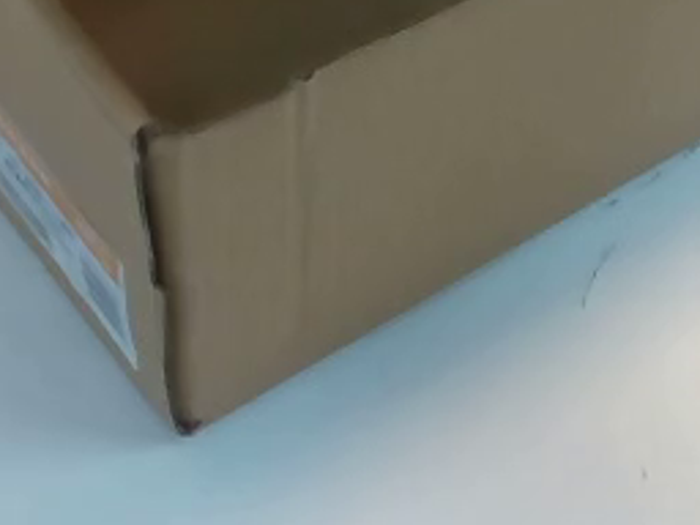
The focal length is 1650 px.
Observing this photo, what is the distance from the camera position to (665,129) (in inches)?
19.35

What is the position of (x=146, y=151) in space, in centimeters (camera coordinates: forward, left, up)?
(35.0, 4.2, 2.3)

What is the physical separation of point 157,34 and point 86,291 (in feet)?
0.375

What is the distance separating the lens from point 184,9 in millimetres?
538

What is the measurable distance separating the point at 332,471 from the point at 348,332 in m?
0.040

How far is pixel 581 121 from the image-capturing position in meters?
0.451

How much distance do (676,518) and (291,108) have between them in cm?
16.5

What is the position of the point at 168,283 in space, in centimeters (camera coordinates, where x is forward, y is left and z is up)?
(38.6, 4.2, -0.5)

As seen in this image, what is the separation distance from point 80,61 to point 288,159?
0.049 metres

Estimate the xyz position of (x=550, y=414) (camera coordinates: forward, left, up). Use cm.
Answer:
(45.8, -5.6, -4.2)

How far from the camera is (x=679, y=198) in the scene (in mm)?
503

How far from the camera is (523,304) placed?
0.479 meters

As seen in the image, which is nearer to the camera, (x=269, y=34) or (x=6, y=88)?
(x=6, y=88)

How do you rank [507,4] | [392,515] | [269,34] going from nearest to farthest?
[507,4]
[392,515]
[269,34]

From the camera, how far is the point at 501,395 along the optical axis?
1.513ft

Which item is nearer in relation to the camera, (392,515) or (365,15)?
(392,515)

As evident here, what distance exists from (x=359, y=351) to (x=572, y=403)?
0.062 meters

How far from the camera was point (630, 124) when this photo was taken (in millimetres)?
474

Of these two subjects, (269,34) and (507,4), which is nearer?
(507,4)

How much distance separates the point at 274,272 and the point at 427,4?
16.6cm

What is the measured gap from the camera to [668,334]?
0.474 m

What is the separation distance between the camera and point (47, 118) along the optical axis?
15.50 inches

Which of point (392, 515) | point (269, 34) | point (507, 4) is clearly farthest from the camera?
point (269, 34)
